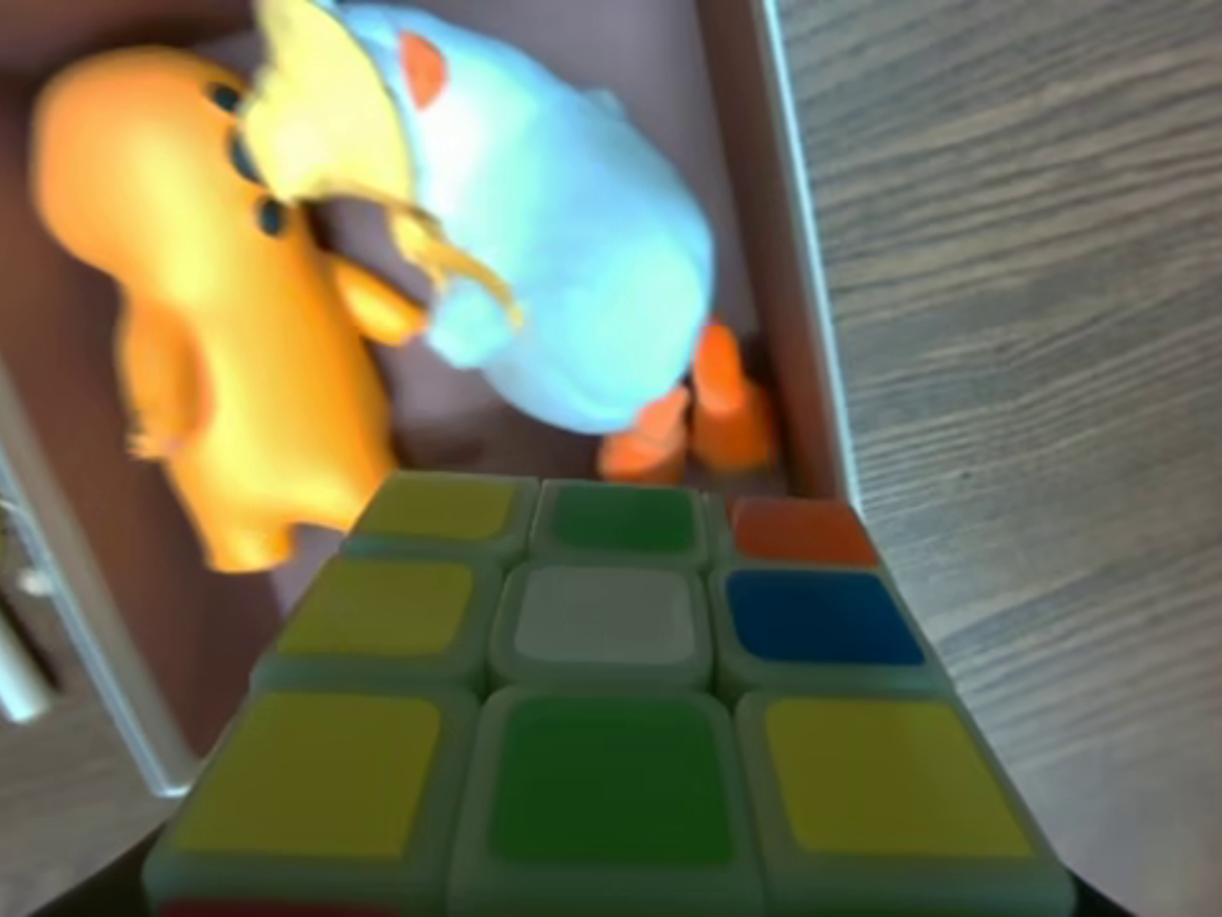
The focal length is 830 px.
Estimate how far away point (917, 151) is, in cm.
25.3
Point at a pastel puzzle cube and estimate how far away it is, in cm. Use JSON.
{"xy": [894, 824], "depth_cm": 6.1}
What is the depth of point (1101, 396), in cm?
27.7
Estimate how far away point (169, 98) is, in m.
0.194
